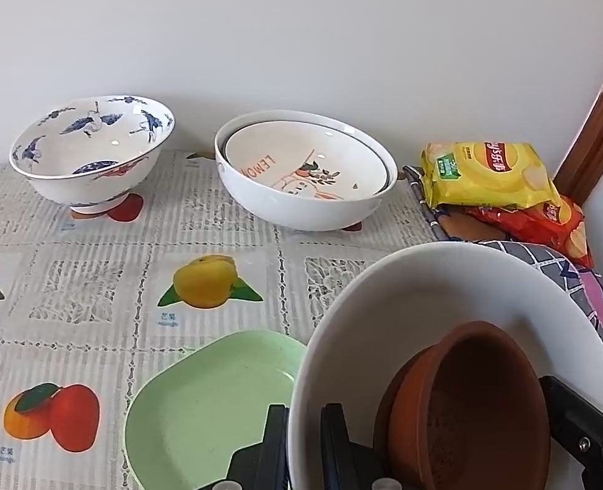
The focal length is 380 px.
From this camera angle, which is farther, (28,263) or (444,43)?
(444,43)

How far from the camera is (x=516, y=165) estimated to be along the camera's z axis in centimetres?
43.3

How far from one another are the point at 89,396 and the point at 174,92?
0.368 metres

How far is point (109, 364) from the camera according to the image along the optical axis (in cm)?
25.4

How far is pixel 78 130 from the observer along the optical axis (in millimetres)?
396

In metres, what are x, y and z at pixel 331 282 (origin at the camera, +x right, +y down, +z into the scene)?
(0.028, 0.034, 0.352)

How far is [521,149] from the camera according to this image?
1.452ft

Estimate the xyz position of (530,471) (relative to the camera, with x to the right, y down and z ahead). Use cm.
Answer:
(8.0, 7.3, 9.6)

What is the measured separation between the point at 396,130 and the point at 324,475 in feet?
1.716

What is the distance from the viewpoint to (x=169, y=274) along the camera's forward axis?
321 mm

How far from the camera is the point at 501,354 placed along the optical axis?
0.111 meters

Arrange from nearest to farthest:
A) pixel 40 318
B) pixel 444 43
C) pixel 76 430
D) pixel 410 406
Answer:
pixel 410 406
pixel 76 430
pixel 40 318
pixel 444 43

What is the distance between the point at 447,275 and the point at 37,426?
0.278m

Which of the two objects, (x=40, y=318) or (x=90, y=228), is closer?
(x=40, y=318)

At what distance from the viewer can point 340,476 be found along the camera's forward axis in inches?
2.83

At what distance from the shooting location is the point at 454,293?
0.417ft

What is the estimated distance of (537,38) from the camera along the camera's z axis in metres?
0.433

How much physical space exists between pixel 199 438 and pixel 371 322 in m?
0.164

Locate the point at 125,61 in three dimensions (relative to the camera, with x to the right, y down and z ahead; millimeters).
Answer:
(-211, -236, 395)

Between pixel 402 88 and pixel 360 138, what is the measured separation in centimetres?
11.2

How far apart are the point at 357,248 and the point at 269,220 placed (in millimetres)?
98

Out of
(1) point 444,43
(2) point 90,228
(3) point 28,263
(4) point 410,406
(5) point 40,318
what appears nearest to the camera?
(4) point 410,406

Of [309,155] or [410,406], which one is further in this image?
[309,155]
